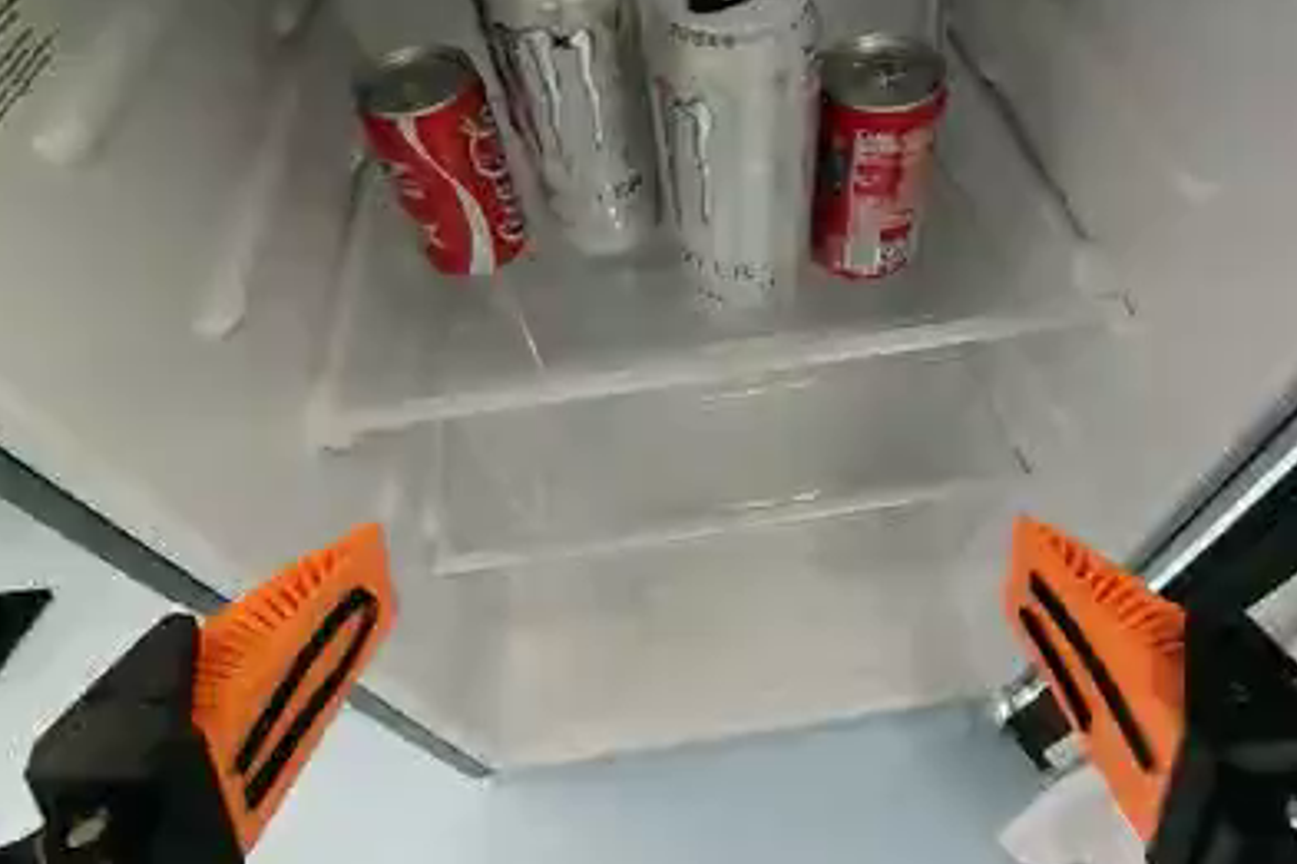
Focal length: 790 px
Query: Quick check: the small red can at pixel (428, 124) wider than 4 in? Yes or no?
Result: no
